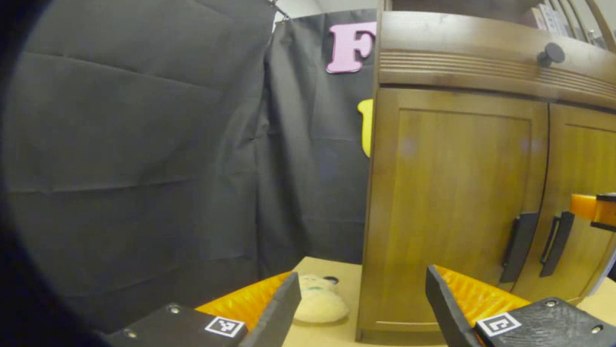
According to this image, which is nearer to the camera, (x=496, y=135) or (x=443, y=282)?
(x=443, y=282)

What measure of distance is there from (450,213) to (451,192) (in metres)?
0.04

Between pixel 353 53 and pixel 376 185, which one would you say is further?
pixel 353 53

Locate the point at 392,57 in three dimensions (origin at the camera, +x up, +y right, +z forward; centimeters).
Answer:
(18.0, 11.0, 28.2)

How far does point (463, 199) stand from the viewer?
27.3cm

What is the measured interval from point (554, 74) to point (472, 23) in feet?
0.52

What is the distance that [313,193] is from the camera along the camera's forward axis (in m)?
1.08

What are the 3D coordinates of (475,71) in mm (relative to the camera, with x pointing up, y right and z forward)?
(153, 219, 239)

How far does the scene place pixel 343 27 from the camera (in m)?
1.04

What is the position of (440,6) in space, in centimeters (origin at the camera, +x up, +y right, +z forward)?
(74.9, 49.4, 63.5)

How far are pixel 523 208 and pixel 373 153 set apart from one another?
242 millimetres

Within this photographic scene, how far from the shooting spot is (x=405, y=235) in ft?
1.01

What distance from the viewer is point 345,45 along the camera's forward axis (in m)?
1.05

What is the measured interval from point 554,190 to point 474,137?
16.4 centimetres

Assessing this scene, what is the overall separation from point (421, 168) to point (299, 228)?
90.8cm

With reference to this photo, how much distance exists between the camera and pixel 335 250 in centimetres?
108.8

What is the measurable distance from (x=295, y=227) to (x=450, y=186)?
92.7 centimetres

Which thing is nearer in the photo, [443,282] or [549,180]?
[443,282]

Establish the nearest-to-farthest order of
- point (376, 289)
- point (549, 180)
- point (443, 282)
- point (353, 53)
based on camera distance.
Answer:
1. point (443, 282)
2. point (549, 180)
3. point (376, 289)
4. point (353, 53)

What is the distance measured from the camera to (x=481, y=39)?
22.9cm

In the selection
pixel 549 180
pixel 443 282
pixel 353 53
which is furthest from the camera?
pixel 353 53

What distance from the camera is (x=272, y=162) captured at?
1105 mm

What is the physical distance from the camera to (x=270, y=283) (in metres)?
0.13
